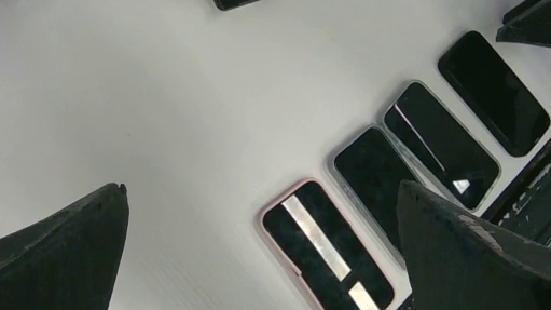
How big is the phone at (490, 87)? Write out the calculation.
True size ≈ 15.1 cm
Endpoints: (454, 45), (536, 142)
Size in pixels = √((536 − 454)² + (142 − 45)²) = 127 px
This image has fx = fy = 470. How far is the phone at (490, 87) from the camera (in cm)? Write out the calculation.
Distance = focal length × true size ÷ size in pixels = 470 × 15.1 ÷ 127 = 55.9 cm
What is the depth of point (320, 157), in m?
0.477
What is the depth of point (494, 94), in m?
0.544
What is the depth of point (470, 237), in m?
0.096
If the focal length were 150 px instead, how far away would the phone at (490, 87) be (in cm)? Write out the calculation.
Distance = focal length × true size ÷ size in pixels = 150 × 15.1 ÷ 127 = 17.8 cm
